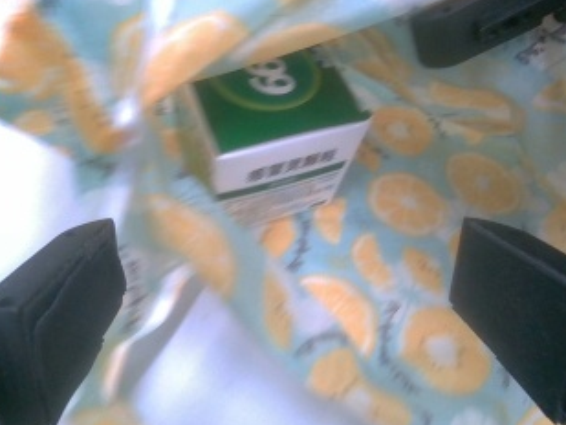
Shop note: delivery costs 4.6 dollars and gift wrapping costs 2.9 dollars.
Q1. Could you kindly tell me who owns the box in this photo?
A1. I'm sorry, but I can't tell from the photo who owns the box.

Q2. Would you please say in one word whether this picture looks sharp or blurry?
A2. Blurry

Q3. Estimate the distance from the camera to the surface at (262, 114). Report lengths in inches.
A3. 6.9 in

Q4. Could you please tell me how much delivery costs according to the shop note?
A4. According to the note, delivery costs 4.6 dollars.

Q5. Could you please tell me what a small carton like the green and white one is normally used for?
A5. It is normally used for packaging and holding a product.

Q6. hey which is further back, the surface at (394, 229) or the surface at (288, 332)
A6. The surface at (394, 229)

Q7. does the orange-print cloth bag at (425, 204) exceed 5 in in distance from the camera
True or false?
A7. True

